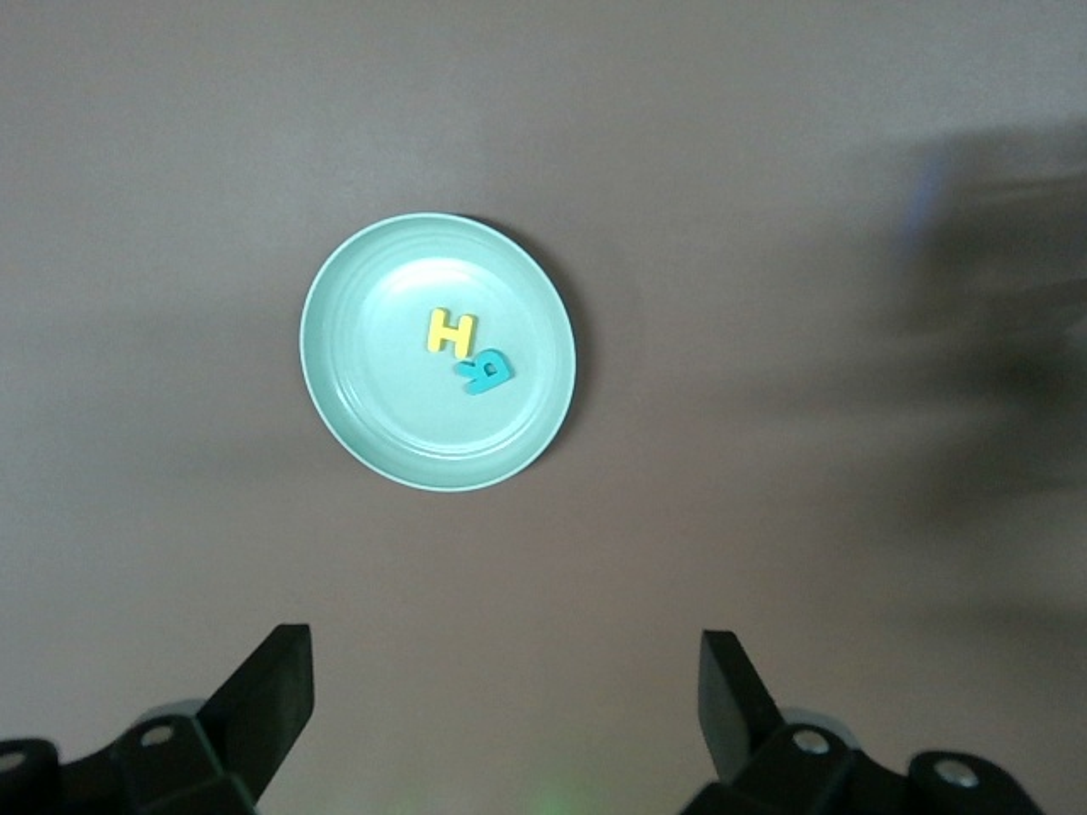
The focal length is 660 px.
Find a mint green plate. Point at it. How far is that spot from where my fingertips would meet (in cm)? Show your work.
Where the fingertips would meet: at (507, 663), depth ≈ 16.4 cm
Mint green plate: at (394, 399), depth ≈ 49.7 cm
Forward = object depth - fingertip depth = 49.7 - 16.4 = 33.3 cm
Right of the fingertips ≈ -10.6 cm
Down from the fingertips ≈ -7.3 cm
Distance = √(forward² + right² + down²) = √(33.3² + (-10.6)² + (-7.3)²) = 35.7 cm
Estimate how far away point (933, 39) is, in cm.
38.9
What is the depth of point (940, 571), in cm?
48.8
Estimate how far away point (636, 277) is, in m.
0.451
